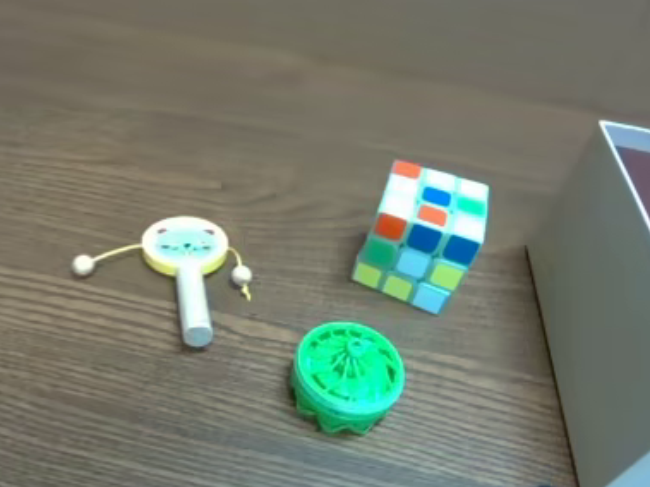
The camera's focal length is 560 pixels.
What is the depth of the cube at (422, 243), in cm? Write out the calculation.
True size ≈ 7.6 cm
Edges: (401, 299), (449, 175)
Size in pixels = √((449 - 401)² + (299 - 175)²) = 133 px
Distance from the camera = focal length · true size / size in pixels = 560 · 7.6 / 133 = 32.0 cm
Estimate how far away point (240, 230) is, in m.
0.358
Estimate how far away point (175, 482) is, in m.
0.236
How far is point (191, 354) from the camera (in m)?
0.284
